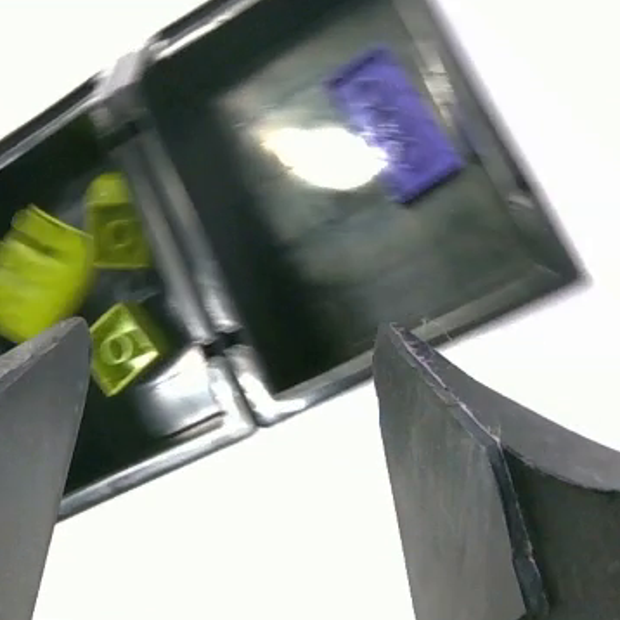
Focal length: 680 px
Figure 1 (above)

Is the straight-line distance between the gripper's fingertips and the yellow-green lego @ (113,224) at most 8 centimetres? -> no
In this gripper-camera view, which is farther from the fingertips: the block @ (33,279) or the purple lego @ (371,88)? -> the purple lego
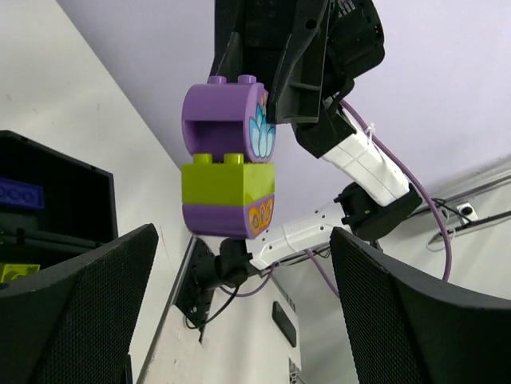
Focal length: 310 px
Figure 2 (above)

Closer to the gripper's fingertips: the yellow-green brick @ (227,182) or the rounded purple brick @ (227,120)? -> the yellow-green brick
